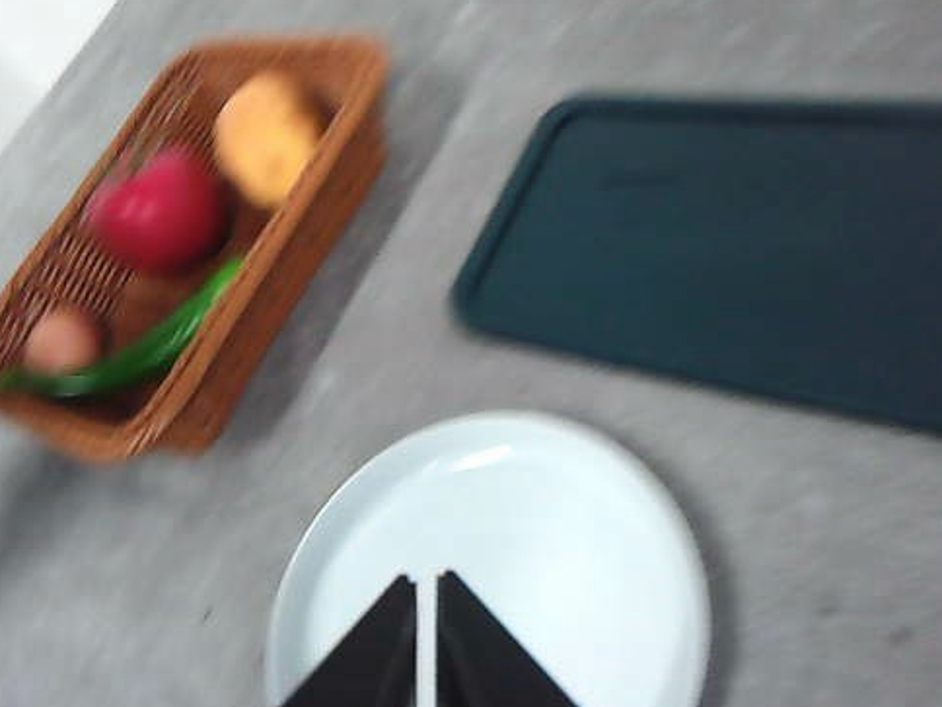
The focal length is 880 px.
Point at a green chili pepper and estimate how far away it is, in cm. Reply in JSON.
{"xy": [148, 355], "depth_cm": 50.0}
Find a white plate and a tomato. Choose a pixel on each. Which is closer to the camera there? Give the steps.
White plate: pixel (555, 524), depth ≈ 37.0 cm
Tomato: pixel (158, 219), depth ≈ 52.9 cm
Depths: 37.0 < 52.9
Closer: white plate
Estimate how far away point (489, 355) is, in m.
0.438
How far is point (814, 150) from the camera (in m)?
0.412
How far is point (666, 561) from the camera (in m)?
0.336
